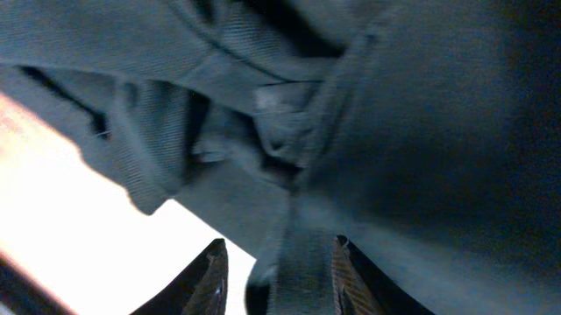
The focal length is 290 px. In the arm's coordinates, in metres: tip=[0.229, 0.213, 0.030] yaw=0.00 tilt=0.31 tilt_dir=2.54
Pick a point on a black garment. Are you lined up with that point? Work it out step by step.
Black garment: pixel (351, 117)
Where the gripper would land: (294, 222)
Offset right in the image ≈ 0.020 m
Offset up in the image ≈ 0.045 m
Image right, in the arm's axes = (cos(yaw), sin(yaw)) = (cos(0.00), sin(0.00)) = (1.000, 0.000)
Image up, in the arm's axes = (-sin(yaw), cos(yaw)) = (0.000, 1.000)
Move = offset right × image right + offset up × image up = 0.020 × (1.000, 0.000) + 0.045 × (0.000, 1.000) = (0.020, 0.045) m
Target = tip + move = (0.229, 0.213) + (0.020, 0.045) = (0.249, 0.258) m
Distance to move = √(0.020² + 0.045²) = 0.049 m
Lined up (within 0.02 m)? 0.049 ≥ 0.02, so no
